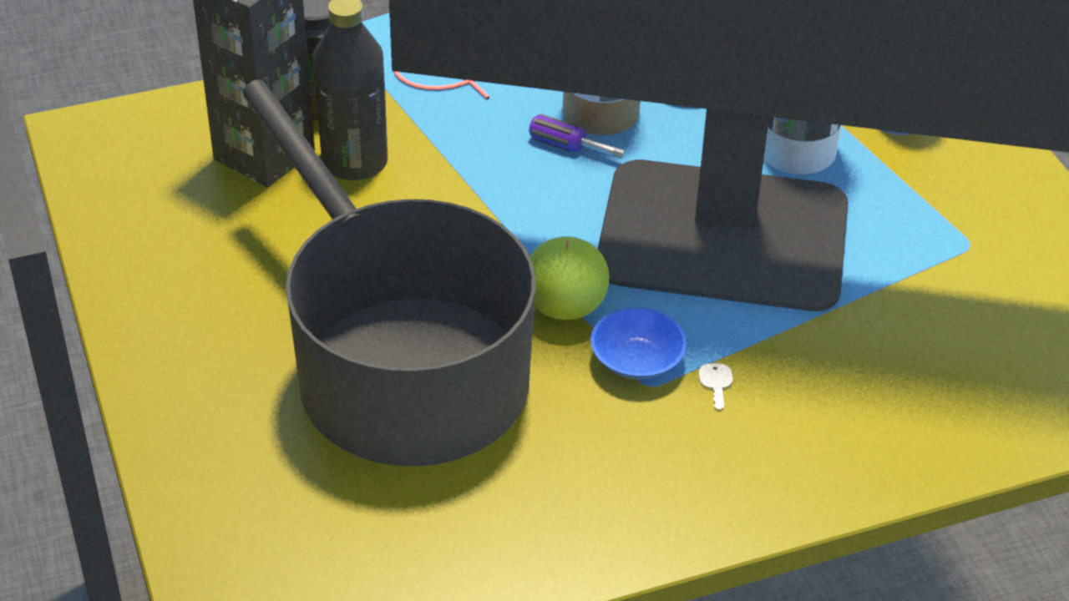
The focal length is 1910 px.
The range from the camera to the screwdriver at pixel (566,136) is 182 cm.
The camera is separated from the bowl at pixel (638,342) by 165 cm.
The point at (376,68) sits 173 cm from the camera.
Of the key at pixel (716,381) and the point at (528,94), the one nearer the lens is the key at pixel (716,381).
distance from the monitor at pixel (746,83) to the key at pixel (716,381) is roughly 25 cm
